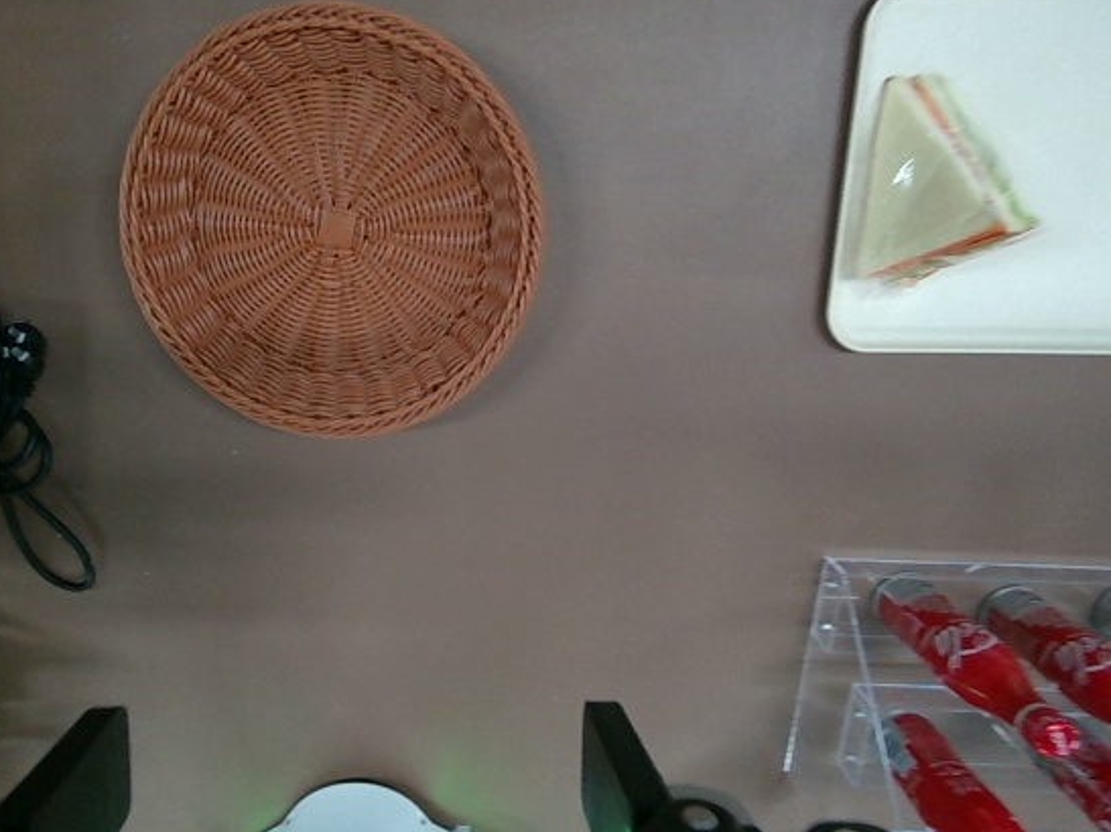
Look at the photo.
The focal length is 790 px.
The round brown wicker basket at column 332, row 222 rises 5.7 cm from the tabletop.
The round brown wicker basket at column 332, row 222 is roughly 29.0 cm across.
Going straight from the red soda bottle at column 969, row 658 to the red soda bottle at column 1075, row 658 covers 8.9 cm.
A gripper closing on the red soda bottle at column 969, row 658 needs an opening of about 5.0 cm.
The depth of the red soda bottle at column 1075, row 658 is 58.9 cm.
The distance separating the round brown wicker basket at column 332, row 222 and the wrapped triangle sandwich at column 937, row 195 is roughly 44.5 cm.
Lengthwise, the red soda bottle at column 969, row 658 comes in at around 18.0 cm.
